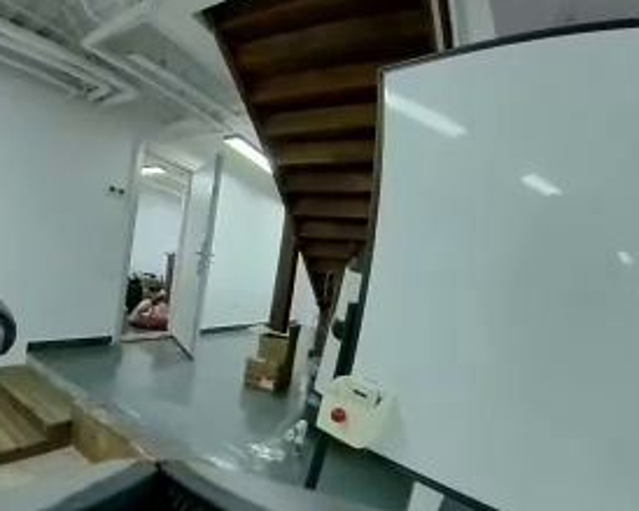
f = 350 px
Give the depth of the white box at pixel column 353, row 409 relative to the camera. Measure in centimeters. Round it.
roughly 71 cm
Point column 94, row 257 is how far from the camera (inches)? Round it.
roughly 103 in
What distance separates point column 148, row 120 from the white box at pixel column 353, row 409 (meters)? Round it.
roughly 3.39 m
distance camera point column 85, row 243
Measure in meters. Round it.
roughly 2.51 m
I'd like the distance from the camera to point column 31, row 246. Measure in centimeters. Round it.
roughly 201 cm
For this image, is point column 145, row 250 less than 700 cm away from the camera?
yes
